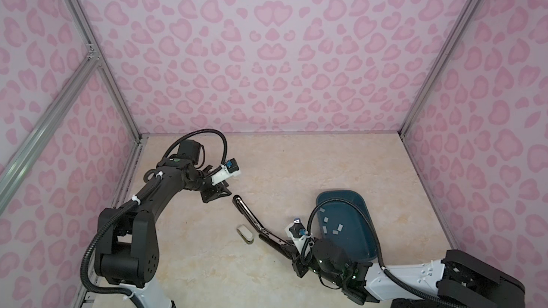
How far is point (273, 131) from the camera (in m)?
1.263
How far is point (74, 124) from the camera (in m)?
0.874
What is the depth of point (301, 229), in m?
0.724
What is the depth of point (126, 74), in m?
1.039
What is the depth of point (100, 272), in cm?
48.5
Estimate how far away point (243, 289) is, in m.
0.828
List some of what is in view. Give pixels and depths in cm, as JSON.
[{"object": "aluminium diagonal frame bar", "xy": [72, 87], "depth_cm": 81.5}]
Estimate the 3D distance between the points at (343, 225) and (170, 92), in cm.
81.5
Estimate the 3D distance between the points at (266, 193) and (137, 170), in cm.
53.1
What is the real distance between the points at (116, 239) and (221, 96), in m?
0.729
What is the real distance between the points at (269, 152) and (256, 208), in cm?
27.2
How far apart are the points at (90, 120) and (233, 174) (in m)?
0.548
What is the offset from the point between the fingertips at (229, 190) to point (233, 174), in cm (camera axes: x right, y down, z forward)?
2.1, -5.7, -9.3
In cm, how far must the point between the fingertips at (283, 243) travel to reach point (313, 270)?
13.7
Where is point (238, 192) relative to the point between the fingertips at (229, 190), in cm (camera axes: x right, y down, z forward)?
2.3, 2.4, 14.1
